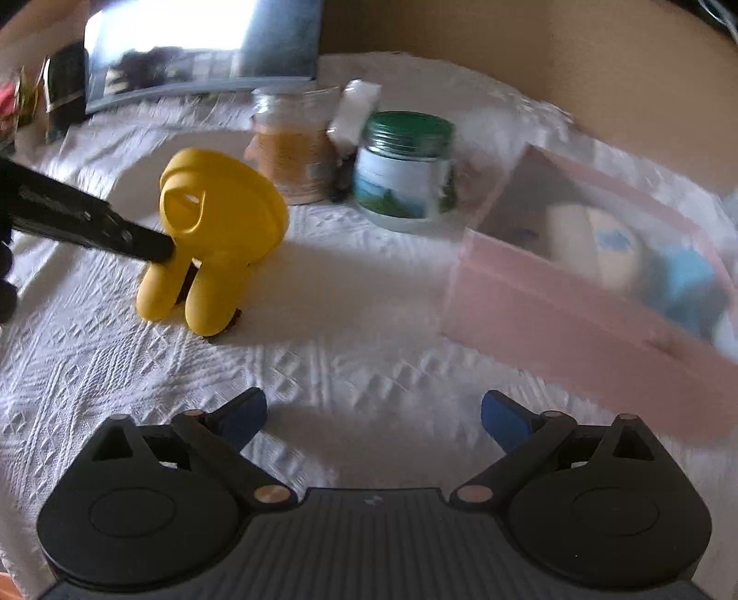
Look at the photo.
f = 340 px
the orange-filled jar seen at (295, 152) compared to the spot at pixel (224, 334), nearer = The spot at pixel (224, 334)
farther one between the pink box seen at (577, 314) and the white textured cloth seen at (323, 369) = The white textured cloth
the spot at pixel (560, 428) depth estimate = 7.7 centimetres
